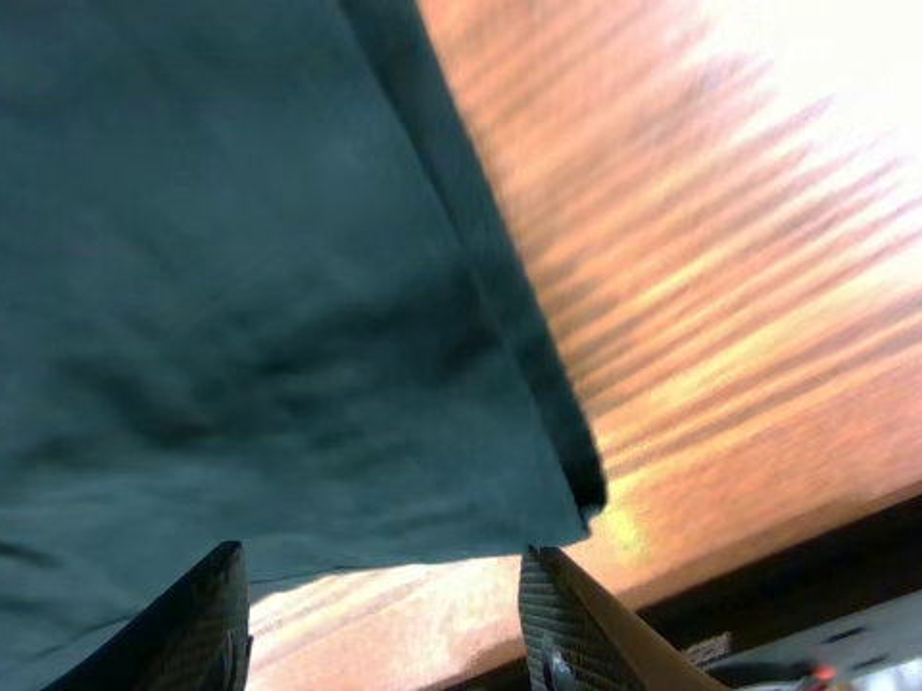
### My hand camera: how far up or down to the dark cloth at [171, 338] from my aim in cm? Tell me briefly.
Approximately 1.8 centimeters up.

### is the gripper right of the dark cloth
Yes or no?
yes

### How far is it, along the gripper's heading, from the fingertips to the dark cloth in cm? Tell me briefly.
4.6 centimeters along the approach axis.

